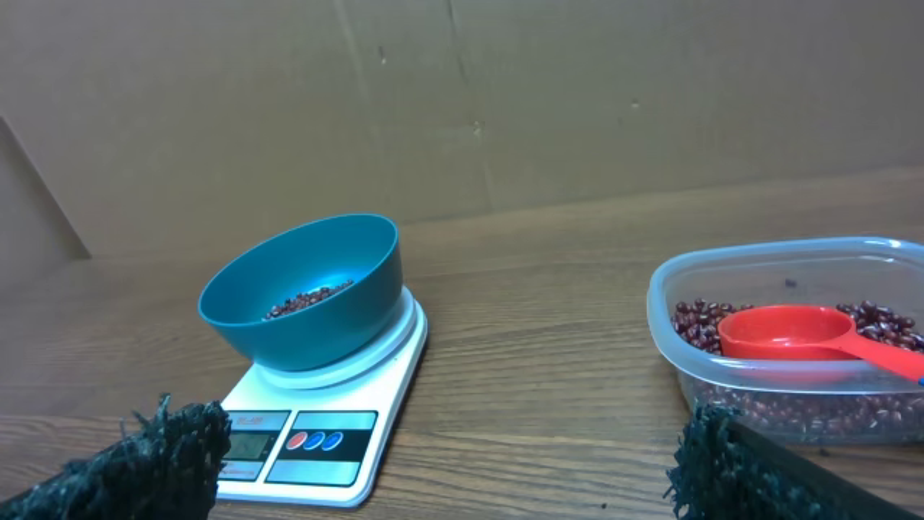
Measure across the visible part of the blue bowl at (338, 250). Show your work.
Physical size ≈ 13.9 cm
Opposite edges: (224, 339), (398, 252)
Size in pixels = √((398 - 224)² + (339 - 252)²) = 195 px
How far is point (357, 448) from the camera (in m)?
0.310
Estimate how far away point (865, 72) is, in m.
0.472
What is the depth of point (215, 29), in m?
0.617
